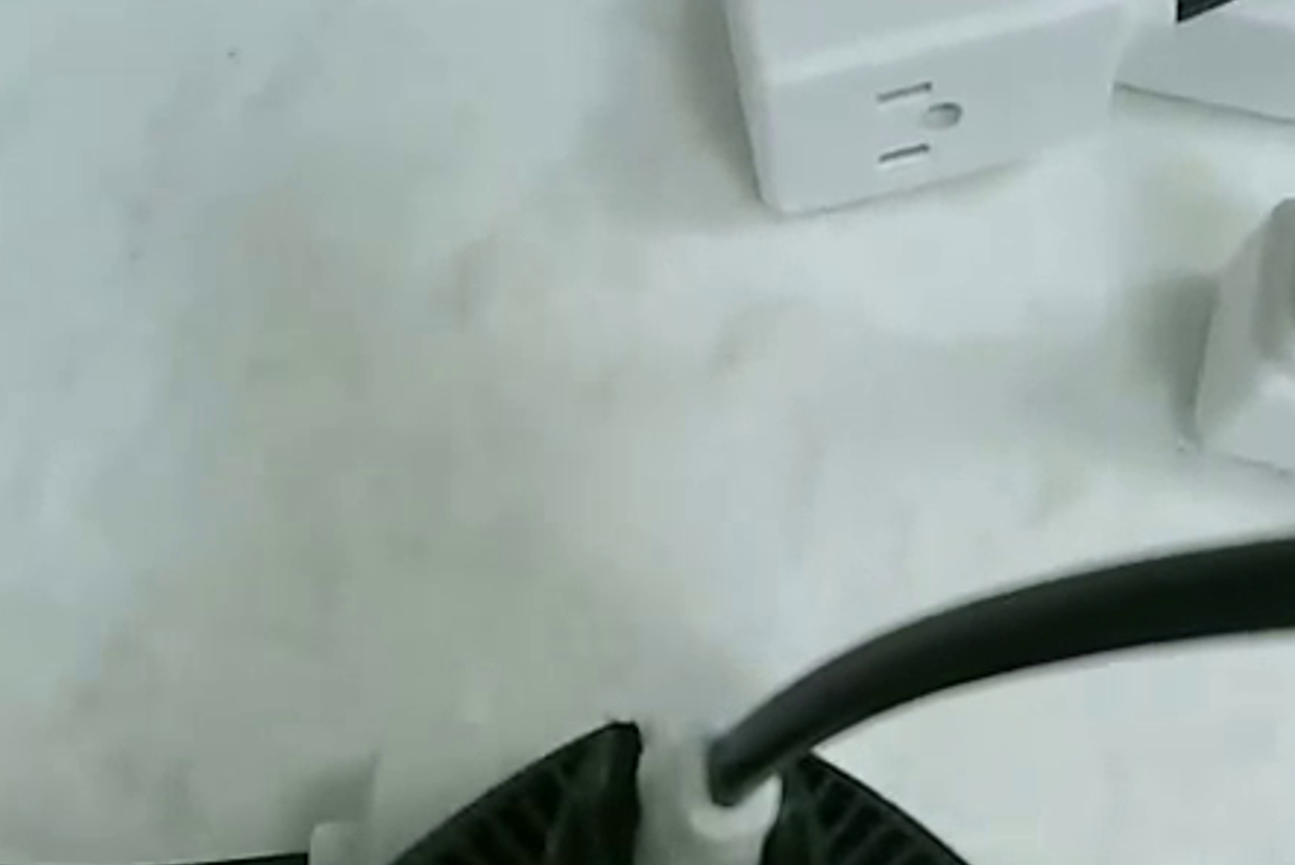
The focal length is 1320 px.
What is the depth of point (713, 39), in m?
0.197
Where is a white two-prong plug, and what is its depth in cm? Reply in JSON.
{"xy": [689, 860], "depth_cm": 12.4}
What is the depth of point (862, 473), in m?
0.178
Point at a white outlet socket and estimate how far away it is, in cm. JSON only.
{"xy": [924, 48], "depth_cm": 16.2}
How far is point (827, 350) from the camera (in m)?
0.183
